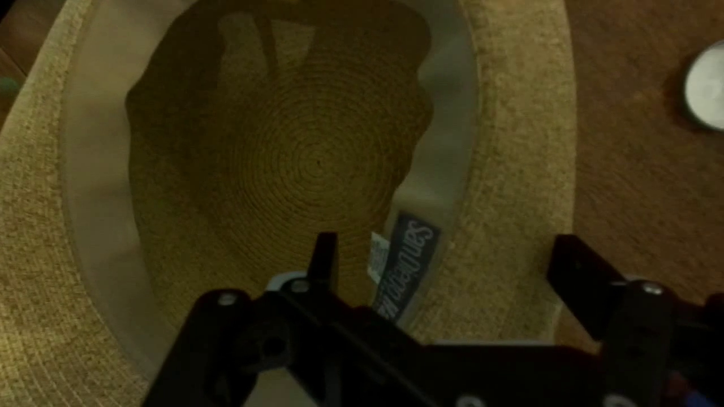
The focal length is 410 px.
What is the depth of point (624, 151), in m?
0.22
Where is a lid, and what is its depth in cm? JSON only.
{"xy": [707, 87], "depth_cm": 20.3}
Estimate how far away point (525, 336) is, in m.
0.14
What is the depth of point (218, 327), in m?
0.10
